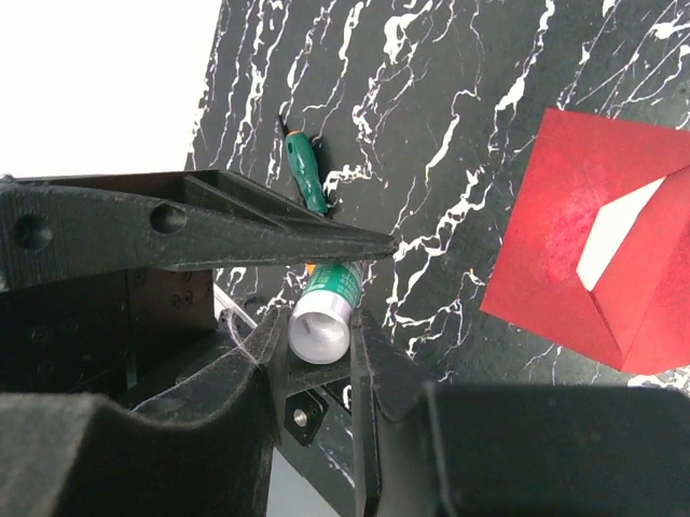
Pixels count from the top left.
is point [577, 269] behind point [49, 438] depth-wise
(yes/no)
yes

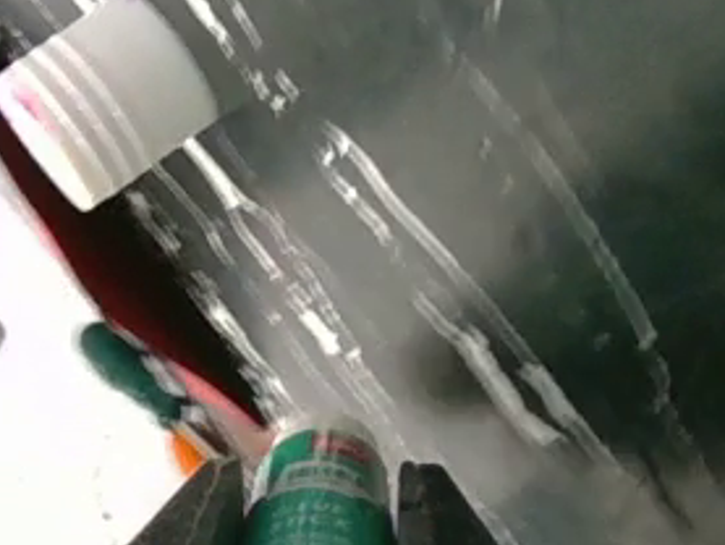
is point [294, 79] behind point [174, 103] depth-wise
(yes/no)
no

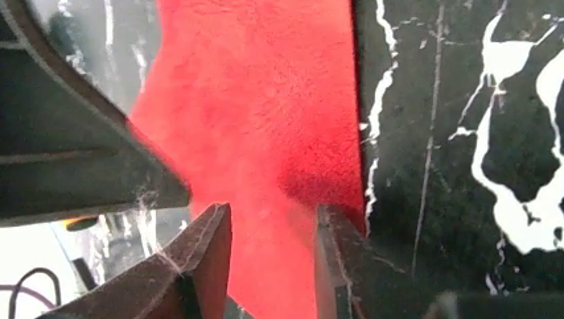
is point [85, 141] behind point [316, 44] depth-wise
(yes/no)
yes

